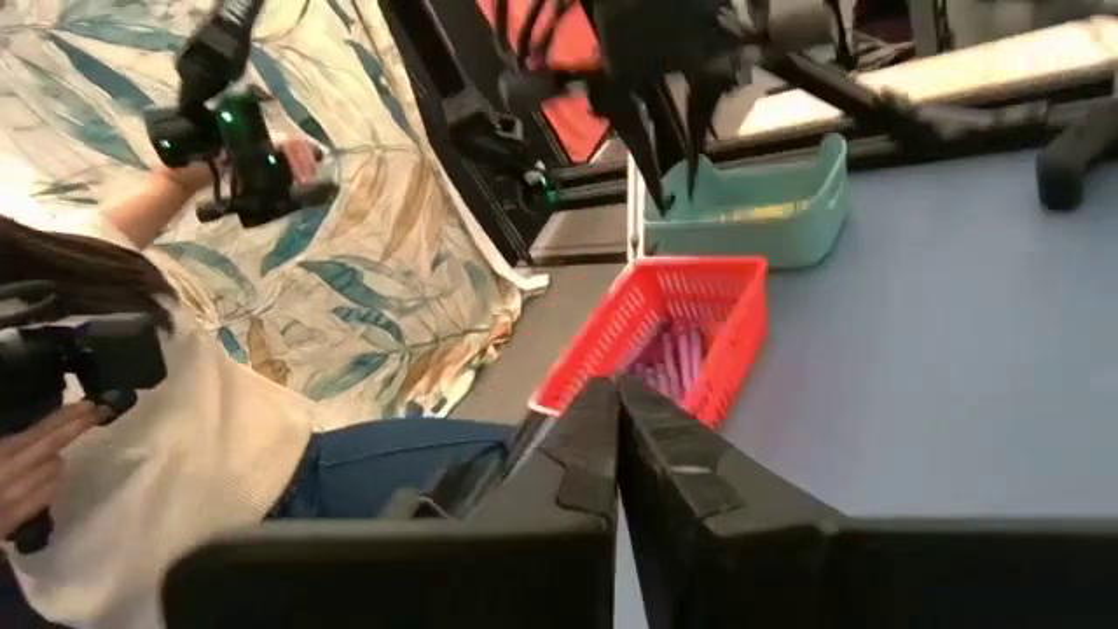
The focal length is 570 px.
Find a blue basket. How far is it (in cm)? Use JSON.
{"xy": [797, 210], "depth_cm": 37.9}
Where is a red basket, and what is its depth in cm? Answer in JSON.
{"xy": [701, 290], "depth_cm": 41.0}
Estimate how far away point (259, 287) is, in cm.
180.2
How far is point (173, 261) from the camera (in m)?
1.636
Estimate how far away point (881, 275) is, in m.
0.382
